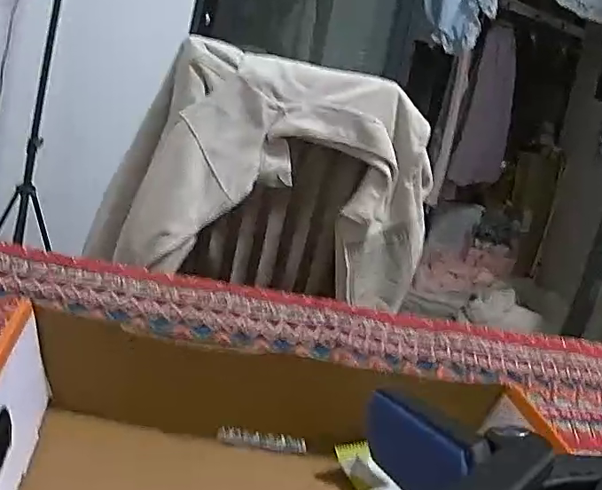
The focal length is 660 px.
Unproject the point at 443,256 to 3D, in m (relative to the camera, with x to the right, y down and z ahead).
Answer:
(0.830, 0.070, 3.780)

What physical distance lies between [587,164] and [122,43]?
115.74 inches

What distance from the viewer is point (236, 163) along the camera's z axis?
1.153 metres

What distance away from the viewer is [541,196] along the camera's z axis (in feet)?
12.908

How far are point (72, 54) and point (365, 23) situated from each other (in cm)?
93.5

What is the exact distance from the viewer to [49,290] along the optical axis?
0.544 meters

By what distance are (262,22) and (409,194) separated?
1.009 m

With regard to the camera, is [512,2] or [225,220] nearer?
[225,220]

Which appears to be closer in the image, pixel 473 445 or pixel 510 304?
pixel 473 445

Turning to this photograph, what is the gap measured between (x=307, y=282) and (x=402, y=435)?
3.791 feet

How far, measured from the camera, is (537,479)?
9.0cm

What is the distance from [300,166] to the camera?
1.216m

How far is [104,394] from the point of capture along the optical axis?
0.389 meters

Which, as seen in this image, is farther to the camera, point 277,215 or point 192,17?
point 192,17

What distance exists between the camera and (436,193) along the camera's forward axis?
3430 millimetres

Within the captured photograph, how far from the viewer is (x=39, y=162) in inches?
67.22

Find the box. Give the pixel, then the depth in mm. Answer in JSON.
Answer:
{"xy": [22, 393], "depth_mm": 330}

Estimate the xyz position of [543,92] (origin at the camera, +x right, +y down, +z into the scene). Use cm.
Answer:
(149.0, -88.4, 375.0)
